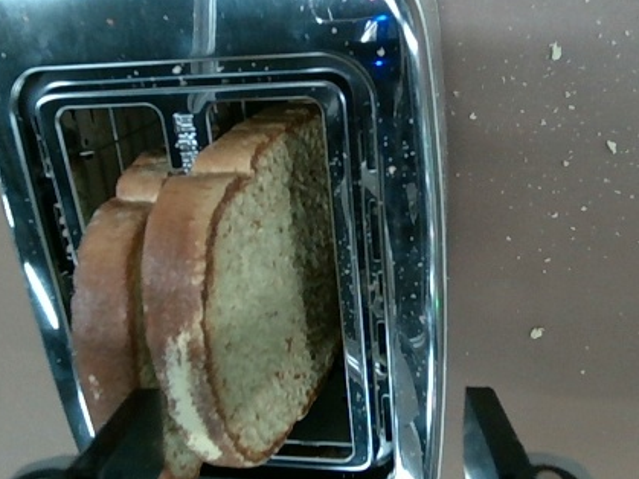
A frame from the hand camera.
Tool tip up/down in camera frame to the slice @ column 240, row 267 ... up
the toaster approach depth from the jaw tips ... 19 mm
wrist image vertical delta from the gripper's centerline to the toaster ... up 107 mm
depth at the slice @ column 240, row 267 ... 169 mm
left/right shift for the slice @ column 240, row 267 ... left 21 mm
sideways alignment to the toaster ... left 53 mm
